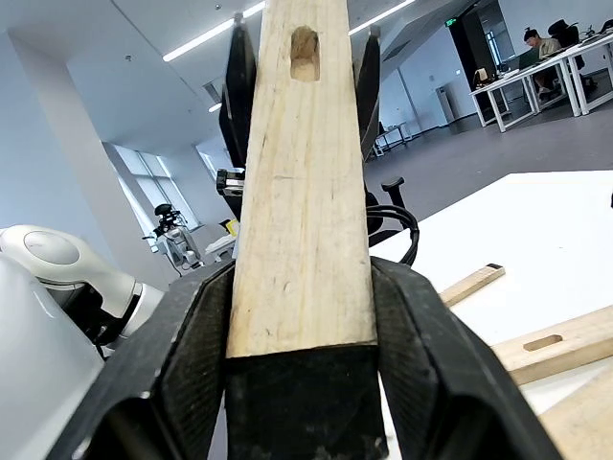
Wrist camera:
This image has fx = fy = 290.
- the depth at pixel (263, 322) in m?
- 0.077 m
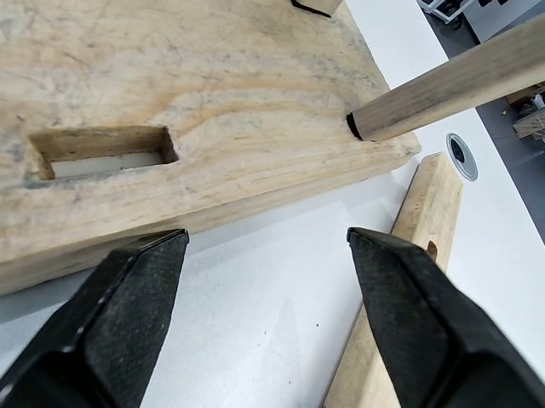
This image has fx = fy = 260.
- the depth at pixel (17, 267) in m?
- 0.061 m
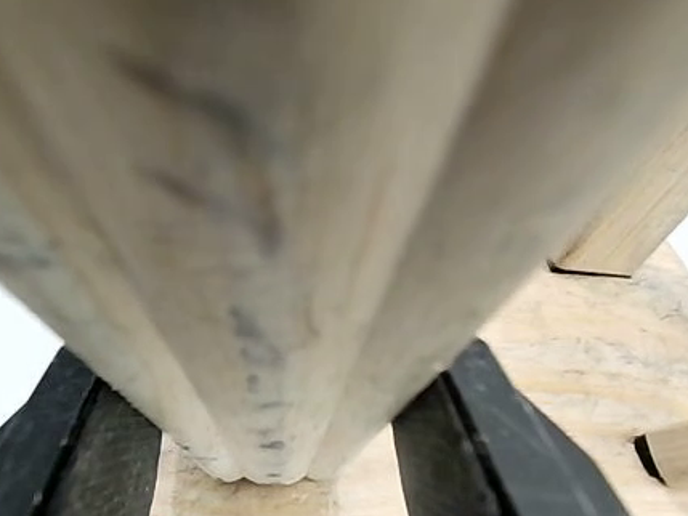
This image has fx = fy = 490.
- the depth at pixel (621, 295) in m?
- 0.216 m
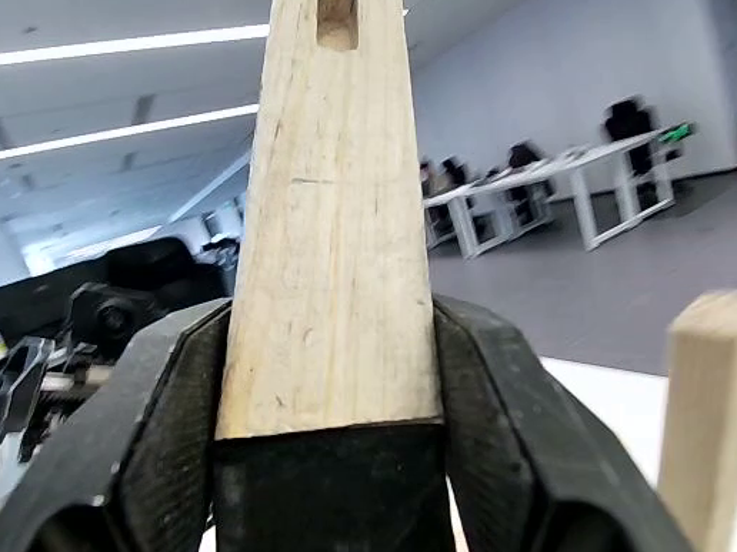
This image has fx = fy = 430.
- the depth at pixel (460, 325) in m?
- 0.076 m
